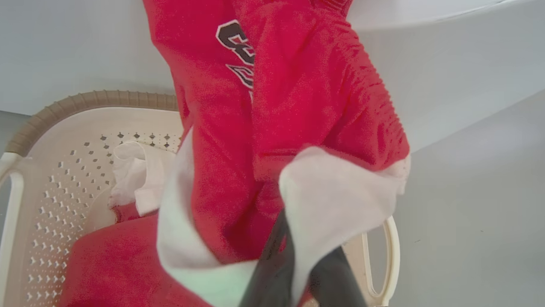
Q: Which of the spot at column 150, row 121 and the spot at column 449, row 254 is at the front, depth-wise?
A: the spot at column 150, row 121
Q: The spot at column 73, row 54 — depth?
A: 200 millimetres
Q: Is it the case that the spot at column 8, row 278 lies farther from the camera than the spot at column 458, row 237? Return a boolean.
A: false
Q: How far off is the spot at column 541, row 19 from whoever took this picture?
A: 144 millimetres
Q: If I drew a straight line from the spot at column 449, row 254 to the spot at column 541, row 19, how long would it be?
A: 451 millimetres
